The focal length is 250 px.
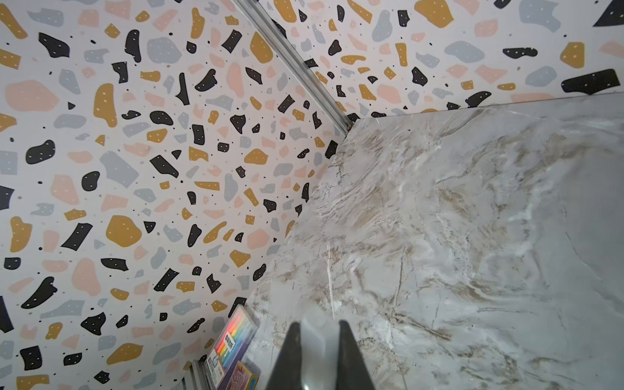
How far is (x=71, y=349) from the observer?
525mm

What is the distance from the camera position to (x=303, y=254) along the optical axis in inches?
23.05

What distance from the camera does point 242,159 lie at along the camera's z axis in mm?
654

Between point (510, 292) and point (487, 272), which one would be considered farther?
point (487, 272)

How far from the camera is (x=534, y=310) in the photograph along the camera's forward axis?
0.888ft

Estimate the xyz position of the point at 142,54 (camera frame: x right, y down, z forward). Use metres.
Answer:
(-0.342, -0.266, 0.522)

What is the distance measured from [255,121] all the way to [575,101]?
60.9 cm

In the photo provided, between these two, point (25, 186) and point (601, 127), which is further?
point (25, 186)

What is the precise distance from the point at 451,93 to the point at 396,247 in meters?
0.31

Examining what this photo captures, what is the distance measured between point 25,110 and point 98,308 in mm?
369

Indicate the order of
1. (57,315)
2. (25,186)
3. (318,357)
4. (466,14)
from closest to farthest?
(318,357) < (466,14) < (25,186) < (57,315)

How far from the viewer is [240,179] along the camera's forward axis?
659 millimetres

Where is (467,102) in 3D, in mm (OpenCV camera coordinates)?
(308, -171, 491)

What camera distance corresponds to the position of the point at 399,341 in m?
0.35

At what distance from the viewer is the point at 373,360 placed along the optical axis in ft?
1.17

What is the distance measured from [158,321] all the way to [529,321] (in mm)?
690

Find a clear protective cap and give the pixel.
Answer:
(318,342)

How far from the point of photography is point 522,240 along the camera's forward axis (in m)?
0.31
